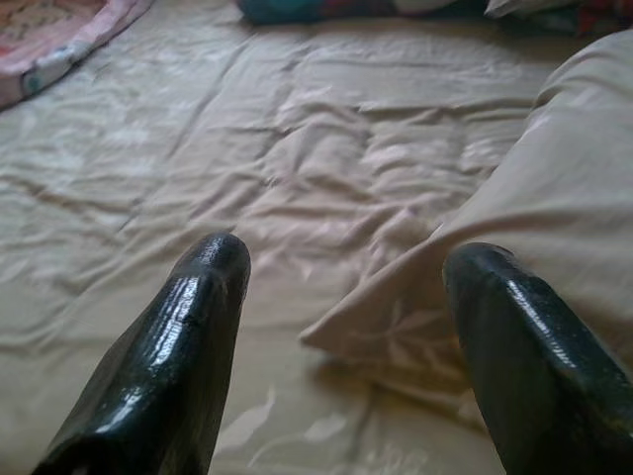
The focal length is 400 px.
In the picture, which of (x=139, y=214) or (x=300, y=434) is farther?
(x=139, y=214)

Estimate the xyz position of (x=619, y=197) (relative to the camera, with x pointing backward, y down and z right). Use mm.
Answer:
(-309, -34, 238)

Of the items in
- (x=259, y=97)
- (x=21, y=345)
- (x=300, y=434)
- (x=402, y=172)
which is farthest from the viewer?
(x=259, y=97)

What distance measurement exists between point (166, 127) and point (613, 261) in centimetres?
63.4

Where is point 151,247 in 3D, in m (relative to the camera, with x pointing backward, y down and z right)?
(-0.455, 0.009, -0.189)

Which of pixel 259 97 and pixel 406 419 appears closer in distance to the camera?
pixel 406 419

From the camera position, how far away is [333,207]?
487mm

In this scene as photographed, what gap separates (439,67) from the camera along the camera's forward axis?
763mm

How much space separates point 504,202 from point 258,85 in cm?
57.1

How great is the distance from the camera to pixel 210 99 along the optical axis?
72.9 centimetres

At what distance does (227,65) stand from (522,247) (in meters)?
0.74

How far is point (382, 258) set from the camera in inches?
16.57

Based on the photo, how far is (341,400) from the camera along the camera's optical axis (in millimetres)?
317

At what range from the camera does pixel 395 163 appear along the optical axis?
0.56 meters

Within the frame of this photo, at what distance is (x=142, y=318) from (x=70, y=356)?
1.186 feet

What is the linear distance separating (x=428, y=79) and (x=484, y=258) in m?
0.73

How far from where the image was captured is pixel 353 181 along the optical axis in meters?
0.53

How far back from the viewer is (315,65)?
2.627 feet

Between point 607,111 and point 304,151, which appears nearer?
point 607,111

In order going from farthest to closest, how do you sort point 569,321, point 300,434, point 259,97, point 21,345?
point 259,97 → point 21,345 → point 300,434 → point 569,321

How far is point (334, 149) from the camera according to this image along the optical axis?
0.59 m

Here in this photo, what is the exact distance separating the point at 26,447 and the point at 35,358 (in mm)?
81

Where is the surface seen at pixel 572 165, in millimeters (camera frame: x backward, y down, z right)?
(-356, -67, 231)
